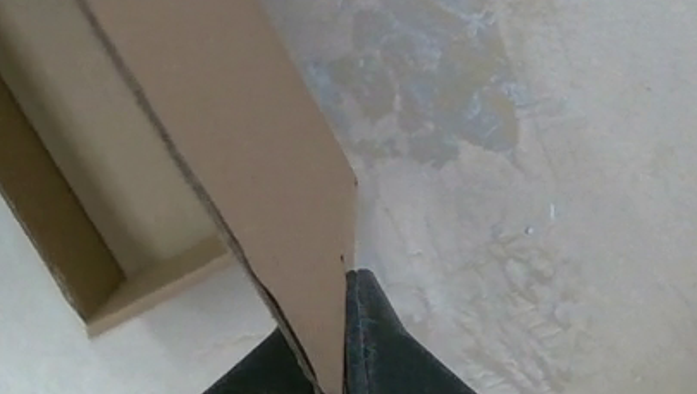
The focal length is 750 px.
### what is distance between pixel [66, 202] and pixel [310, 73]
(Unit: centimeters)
Roughly 10.1 cm

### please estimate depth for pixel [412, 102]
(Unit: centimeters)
Roughly 29.2 cm

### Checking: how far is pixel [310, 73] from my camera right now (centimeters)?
Roughly 28.4 cm

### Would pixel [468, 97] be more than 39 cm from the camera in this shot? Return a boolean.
False

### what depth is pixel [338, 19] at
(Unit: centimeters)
Roughly 28.5 cm

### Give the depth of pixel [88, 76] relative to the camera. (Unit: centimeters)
Roughly 26.6 cm

